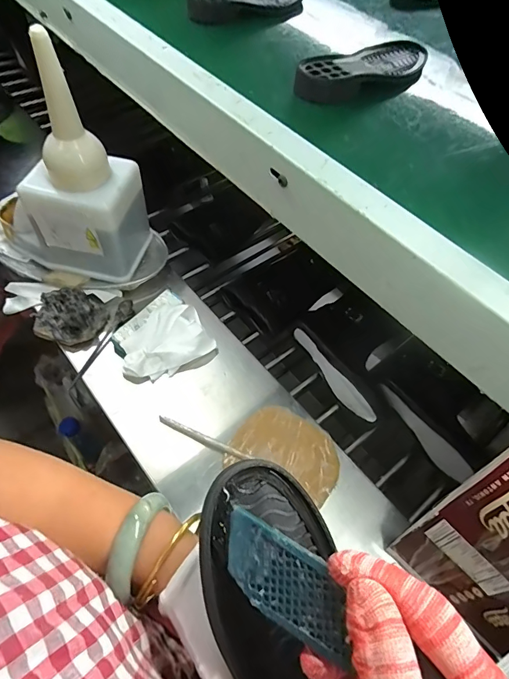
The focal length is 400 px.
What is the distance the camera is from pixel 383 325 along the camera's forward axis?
2.304 ft

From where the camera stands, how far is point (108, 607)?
226mm

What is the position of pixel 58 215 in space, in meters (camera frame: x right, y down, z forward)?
(-0.303, -0.192, 0.623)

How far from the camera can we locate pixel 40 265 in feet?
2.362

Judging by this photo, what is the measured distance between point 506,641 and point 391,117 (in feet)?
1.980

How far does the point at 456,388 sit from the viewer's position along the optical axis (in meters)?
0.665

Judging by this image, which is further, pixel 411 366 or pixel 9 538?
pixel 411 366

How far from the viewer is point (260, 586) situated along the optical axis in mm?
205

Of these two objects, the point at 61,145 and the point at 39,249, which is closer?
the point at 61,145

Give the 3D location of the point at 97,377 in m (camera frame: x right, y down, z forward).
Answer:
(-0.246, 0.060, 0.632)

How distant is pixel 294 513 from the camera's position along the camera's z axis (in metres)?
0.247

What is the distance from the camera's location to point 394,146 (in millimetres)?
452

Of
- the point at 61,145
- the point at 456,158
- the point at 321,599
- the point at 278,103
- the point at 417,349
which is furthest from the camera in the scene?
the point at 417,349

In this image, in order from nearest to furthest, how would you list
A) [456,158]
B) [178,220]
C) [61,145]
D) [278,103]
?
[456,158] → [278,103] → [61,145] → [178,220]

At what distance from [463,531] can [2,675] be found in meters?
0.400

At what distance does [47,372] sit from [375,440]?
798 millimetres

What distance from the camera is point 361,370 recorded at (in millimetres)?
722

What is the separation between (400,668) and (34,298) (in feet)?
2.402

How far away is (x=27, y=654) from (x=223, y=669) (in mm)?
102

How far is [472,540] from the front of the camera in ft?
1.323

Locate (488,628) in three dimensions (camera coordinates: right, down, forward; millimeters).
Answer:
(254, 314, 438)

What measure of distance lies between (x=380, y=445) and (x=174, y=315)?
50.0 cm

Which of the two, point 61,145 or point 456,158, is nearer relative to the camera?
point 456,158
